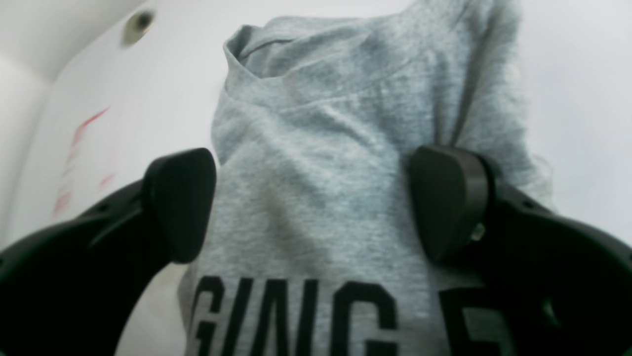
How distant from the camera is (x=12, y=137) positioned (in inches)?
14.15

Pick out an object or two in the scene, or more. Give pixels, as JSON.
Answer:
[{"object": "shirt", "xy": [316, 197]}]

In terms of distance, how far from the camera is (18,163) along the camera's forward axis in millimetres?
348
